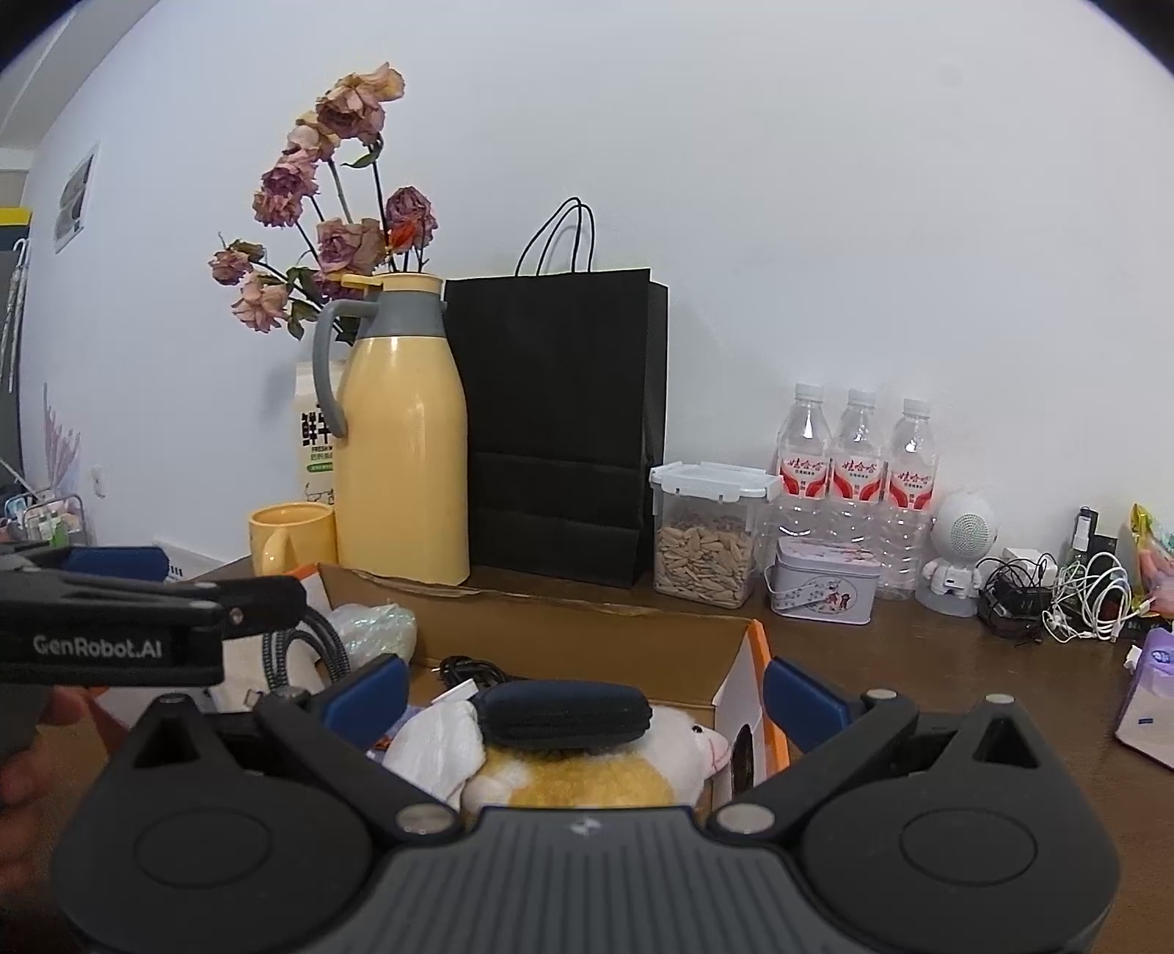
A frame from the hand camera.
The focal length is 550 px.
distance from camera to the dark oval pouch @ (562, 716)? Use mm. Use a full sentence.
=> In camera coordinates, the dark oval pouch @ (562, 716) has a depth of 215 millimeters.
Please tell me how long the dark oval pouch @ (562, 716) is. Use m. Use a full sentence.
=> Taking its longest dimension, the dark oval pouch @ (562, 716) measures about 0.074 meters.
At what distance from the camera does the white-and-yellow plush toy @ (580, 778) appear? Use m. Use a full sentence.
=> The z-distance from the camera to the white-and-yellow plush toy @ (580, 778) is 0.208 meters.
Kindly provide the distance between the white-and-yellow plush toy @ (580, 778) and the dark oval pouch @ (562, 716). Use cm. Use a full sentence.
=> The actual distance between the white-and-yellow plush toy @ (580, 778) and the dark oval pouch @ (562, 716) is close to 2.8 centimeters.
